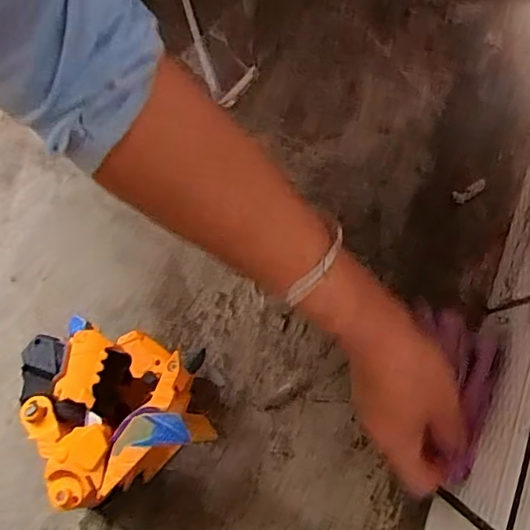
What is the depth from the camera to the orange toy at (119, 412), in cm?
37.1
